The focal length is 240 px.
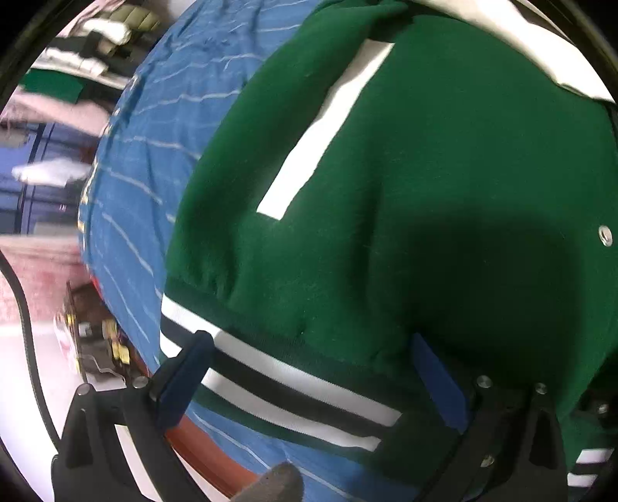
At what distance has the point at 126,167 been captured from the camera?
21.9 cm

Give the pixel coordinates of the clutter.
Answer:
[104,344]

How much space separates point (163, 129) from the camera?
7.19 inches

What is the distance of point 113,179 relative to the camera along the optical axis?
0.780ft

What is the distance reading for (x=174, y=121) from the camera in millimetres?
175

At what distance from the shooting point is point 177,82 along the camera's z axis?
19.1 centimetres

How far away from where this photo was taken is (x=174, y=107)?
0.592 feet

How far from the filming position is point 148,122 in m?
0.209

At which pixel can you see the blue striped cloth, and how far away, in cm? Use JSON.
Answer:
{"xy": [128, 185], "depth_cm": 20.7}

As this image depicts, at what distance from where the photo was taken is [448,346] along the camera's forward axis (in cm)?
9.0
